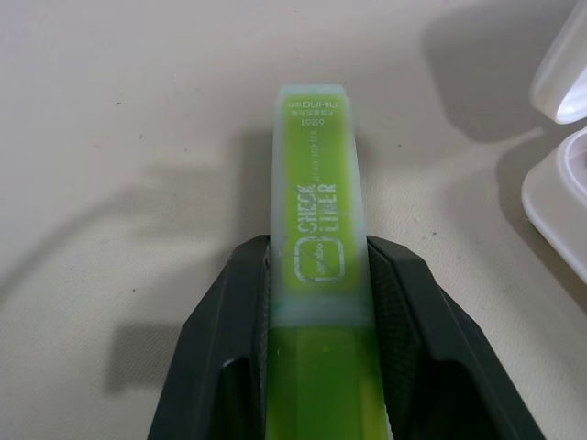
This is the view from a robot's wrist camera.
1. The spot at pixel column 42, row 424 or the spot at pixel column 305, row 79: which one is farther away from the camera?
spot at pixel column 305, row 79
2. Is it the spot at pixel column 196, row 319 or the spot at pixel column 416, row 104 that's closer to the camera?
spot at pixel column 196, row 319
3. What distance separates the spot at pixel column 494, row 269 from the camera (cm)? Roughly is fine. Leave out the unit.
10
